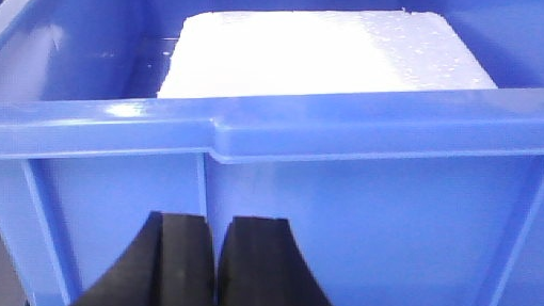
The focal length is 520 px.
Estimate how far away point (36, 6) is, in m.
0.287
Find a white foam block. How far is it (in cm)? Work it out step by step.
Pixel: (322, 53)
Endpoints: (172, 56), (466, 47)
Size in pixels = sqrt((466 - 172)^2 + (56 - 47)^2) = 294 px
Physical size ≈ 24.1 cm
Depth = focal length * physical size / size in pixels = 520 * 24.1 / 294 = 42.6 cm
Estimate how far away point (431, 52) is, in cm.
42.6
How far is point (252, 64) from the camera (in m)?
0.419
